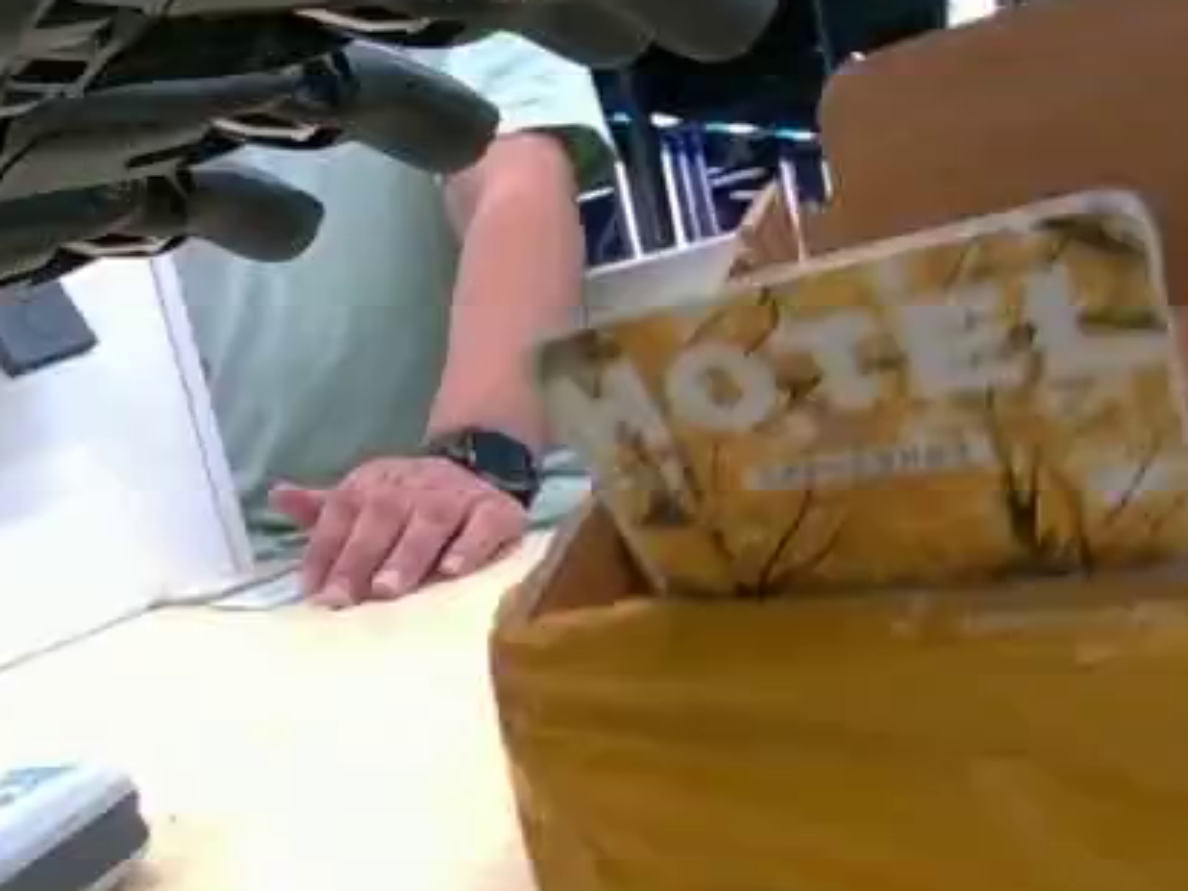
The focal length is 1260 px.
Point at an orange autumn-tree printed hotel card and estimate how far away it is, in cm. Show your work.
Position in the image: (889, 422)
Opposite edges: (595, 478), (1176, 369)
Apparent span = √((1176 − 595)² + (478 − 369)²) = 591 px
Physical span ≈ 5.2 cm
Depth = focal length × physical span / apparent span = 1260 × 5.2 / 591 = 11.1 cm
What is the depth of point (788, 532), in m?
0.123
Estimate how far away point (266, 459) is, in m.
0.911
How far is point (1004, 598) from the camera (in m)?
0.114
